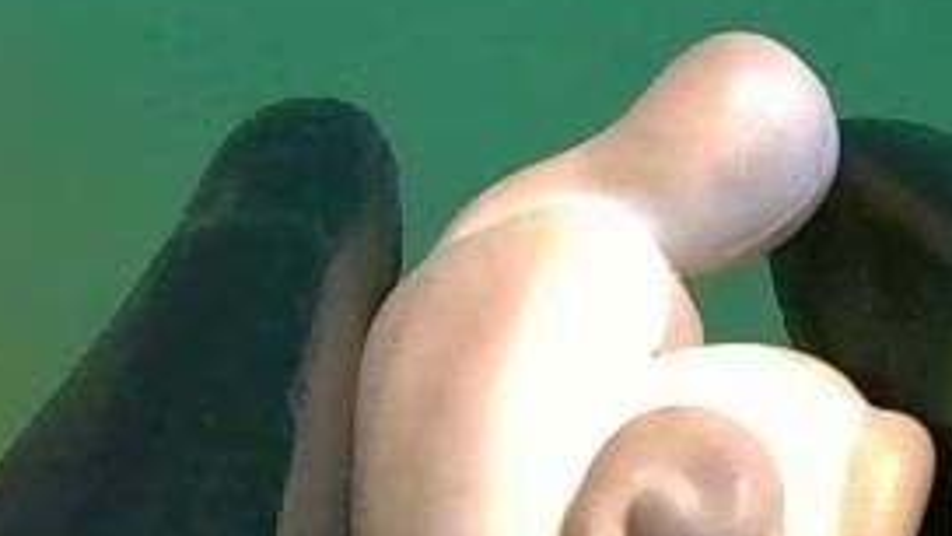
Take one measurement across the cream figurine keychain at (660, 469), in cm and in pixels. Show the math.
Actual size ≈ 3.2 cm
Endpoints: (355, 469), (929, 469)
Size in the image = 929 − 355 = 574 px
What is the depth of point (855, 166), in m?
0.094
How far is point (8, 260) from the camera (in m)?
0.281
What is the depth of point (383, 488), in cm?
7.9
